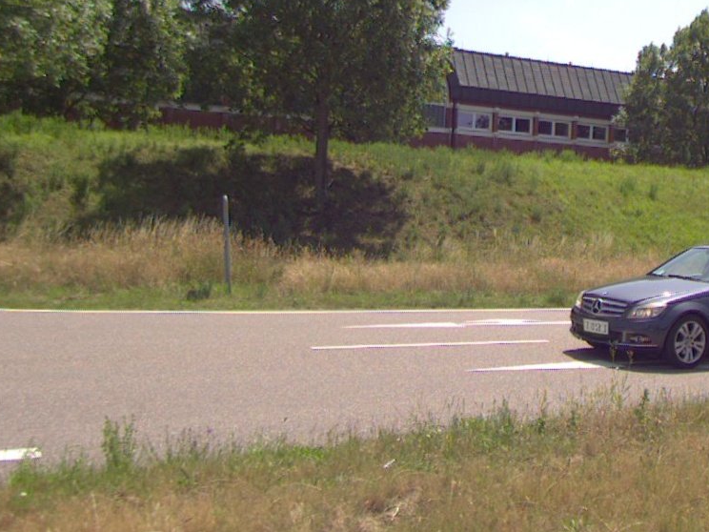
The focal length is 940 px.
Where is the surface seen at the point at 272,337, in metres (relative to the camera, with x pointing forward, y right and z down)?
(11.22, -0.93, 0.80)

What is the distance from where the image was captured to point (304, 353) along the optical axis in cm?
1024

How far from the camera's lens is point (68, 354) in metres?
9.93

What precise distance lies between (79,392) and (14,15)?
52.8ft

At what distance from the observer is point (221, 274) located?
17.5m

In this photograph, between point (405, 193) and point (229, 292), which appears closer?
point (229, 292)

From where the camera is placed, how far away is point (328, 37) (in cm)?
2558

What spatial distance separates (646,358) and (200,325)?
561 centimetres

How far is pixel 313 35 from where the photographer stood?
23.4 metres

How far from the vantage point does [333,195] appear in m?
27.6

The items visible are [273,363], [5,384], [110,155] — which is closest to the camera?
[5,384]

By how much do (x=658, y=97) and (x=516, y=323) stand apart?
3409cm

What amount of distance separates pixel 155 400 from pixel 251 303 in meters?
7.17

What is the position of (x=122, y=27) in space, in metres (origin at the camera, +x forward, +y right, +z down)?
(37.24, -8.69, -8.77)

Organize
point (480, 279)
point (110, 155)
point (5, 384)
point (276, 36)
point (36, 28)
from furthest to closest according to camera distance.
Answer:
1. point (110, 155)
2. point (276, 36)
3. point (36, 28)
4. point (480, 279)
5. point (5, 384)

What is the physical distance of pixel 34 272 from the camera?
650 inches

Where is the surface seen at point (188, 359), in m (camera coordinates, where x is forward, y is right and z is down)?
(9.66, -1.61, 0.89)

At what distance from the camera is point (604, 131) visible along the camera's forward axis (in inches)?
2053

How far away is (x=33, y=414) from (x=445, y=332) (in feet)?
20.1

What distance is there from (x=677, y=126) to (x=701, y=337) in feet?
123

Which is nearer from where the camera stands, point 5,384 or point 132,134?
point 5,384

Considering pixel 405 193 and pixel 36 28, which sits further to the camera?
pixel 405 193

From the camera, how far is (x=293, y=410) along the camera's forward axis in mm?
7650
